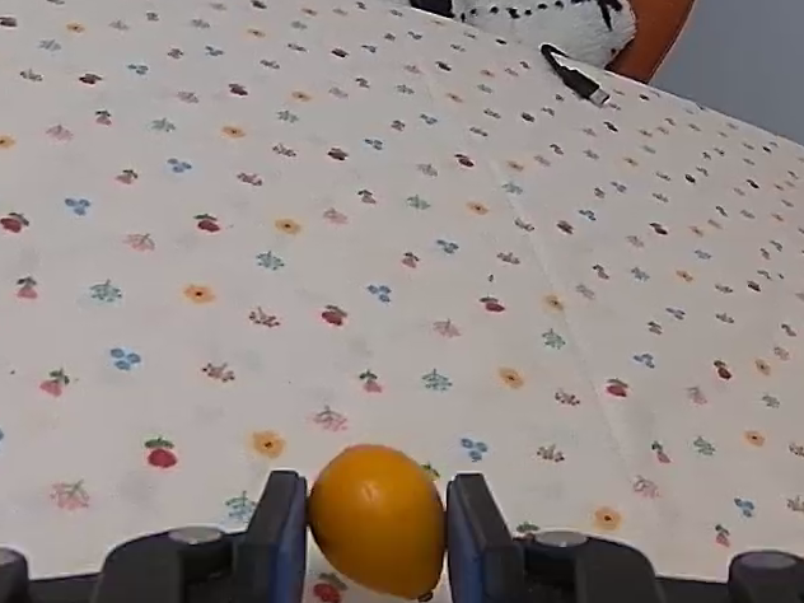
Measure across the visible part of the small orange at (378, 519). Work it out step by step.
True size ~ 2.3 cm
Opposite edges: (362, 585), (396, 450)
Size in pixels = sqrt((396 - 362)**2 + (585 - 450)**2) = 139 px
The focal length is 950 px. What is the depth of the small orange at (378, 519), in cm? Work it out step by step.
Depth = focal length * true size / size in pixels = 950 * 2.3 / 139 = 15.7 cm
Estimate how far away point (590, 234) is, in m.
0.353
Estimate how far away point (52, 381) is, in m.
0.201
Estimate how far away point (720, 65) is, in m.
1.646
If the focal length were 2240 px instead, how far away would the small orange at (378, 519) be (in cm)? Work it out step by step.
Depth = focal length * true size / size in pixels = 2240 * 2.3 / 139 = 37.1 cm
